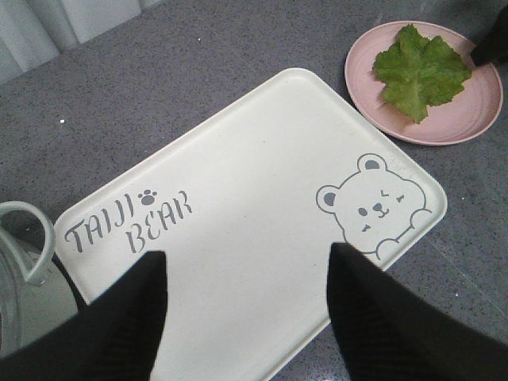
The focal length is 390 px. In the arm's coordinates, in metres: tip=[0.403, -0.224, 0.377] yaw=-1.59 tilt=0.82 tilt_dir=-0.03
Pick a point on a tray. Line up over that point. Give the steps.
Tray: at (246, 202)
Spot straight below the gripper: (236, 331)
Error right in the picture ≈ 0.010 m
Error up in the picture ≈ 0.138 m
Picture right, in the arm's axes = (cos(yaw), sin(yaw)) = (cos(-1.59), sin(-1.59)) = (-0.019, -1.000)
Picture up, in the arm's axes = (-sin(yaw), cos(yaw)) = (1.000, -0.019)
Move = error right × picture right + error up × picture up = 0.010 × (-0.019, -1.000) + 0.138 × (1.000, -0.019) = (0.138, -0.013) m
Target = tip + move = (0.403, -0.224) + (0.138, -0.013) = (0.541, -0.237) m
Length of the move = √(0.138² + (-0.013)²) = 0.139 m
Lined up to begin with (within 0.02 m)? 0.139 ≥ 0.02, so no
